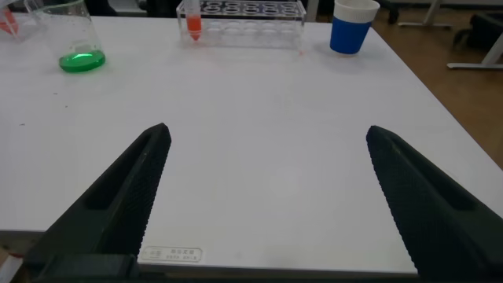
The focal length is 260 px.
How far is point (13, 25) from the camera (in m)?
0.506
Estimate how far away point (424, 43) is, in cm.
232.8
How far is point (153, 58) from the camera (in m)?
0.477
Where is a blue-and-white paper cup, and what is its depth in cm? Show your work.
Position in the image: (355, 12)
Endpoints: (333, 24), (368, 28)
Apparent size = √((368 - 333)² + (28 - 24)²) = 35 px
Actual size ≈ 6.2 cm
Distance from the camera = focal length × actual size / apparent size = 260 × 6.2 / 35 = 46.1 cm
